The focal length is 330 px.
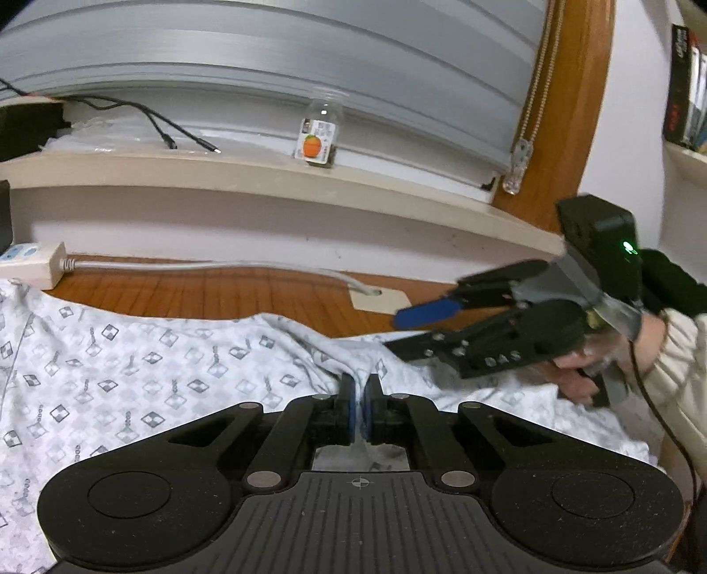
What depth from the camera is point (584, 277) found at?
198 millimetres

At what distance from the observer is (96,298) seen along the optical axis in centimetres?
21.7

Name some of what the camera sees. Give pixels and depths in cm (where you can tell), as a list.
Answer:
- wooden tabletop (212, 296): 27.4 cm
- window ledge (265, 172)
- clear jar (321, 133)
- patterned garment (146, 367): 16.0 cm

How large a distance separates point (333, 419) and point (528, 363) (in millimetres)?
144

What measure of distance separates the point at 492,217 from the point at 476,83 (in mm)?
214

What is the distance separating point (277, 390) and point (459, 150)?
417 mm

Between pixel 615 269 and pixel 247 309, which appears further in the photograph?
pixel 247 309

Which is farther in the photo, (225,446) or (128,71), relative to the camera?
(128,71)

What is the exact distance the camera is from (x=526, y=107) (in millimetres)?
418

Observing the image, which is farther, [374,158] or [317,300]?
[374,158]

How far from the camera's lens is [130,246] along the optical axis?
286 mm

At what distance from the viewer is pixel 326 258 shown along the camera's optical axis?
1.239 ft

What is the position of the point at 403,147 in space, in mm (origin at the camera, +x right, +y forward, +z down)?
(60, 428, -220)

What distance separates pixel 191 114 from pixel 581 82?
1.805ft

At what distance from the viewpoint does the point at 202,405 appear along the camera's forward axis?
0.15 meters

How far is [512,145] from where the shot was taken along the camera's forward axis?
457 mm

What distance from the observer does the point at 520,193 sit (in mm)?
472

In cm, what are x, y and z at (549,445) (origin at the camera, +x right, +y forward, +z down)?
(4.5, 6.6, 3.4)
